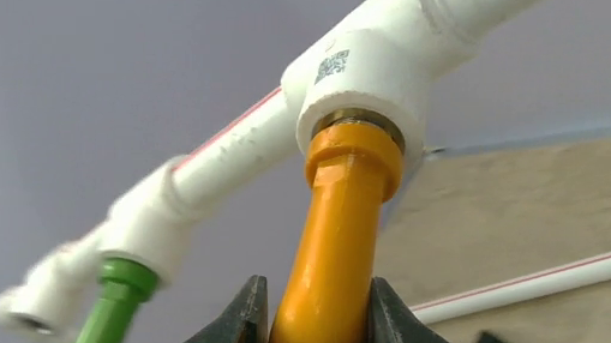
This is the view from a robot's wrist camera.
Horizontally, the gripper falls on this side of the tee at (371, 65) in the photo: left
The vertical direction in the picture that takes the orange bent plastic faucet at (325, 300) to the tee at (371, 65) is up.
